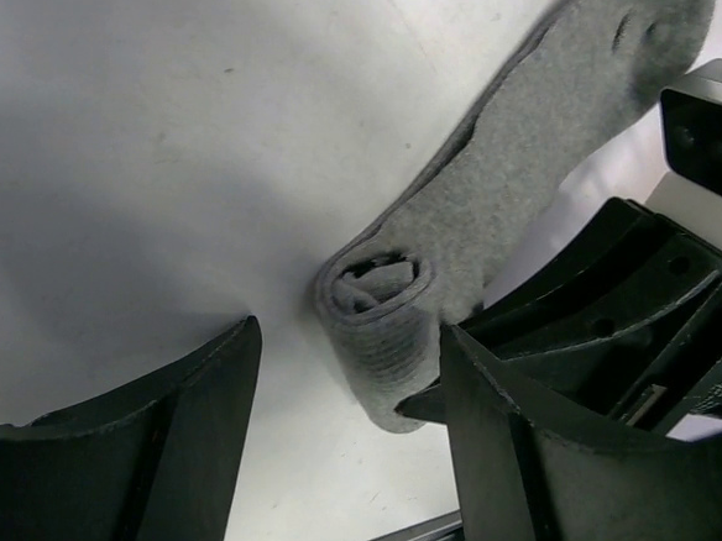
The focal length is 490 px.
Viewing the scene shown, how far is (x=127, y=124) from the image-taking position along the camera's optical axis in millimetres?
102

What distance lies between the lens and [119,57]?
94 millimetres

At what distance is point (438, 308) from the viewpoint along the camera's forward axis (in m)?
0.181

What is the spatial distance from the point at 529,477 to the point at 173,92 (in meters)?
0.100

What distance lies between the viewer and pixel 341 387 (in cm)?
20.4

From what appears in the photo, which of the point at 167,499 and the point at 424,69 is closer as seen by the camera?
the point at 167,499

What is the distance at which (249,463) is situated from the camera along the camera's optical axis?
19.0 centimetres

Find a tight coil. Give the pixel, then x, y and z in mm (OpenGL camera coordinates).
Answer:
(378, 298), at (6, -9, -163)

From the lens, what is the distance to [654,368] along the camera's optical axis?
174mm

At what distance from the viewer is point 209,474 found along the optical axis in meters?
0.103

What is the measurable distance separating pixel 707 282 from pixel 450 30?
0.389 feet

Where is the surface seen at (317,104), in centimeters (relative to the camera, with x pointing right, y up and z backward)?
(-1.1, 4.4, -12.7)

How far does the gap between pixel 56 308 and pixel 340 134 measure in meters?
0.084

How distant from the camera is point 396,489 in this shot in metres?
0.303

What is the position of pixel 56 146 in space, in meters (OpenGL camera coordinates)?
(-0.060, 0.025, -0.096)

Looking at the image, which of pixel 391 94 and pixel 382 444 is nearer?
pixel 391 94

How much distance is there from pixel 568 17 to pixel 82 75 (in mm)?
151

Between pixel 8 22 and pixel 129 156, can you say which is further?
pixel 129 156
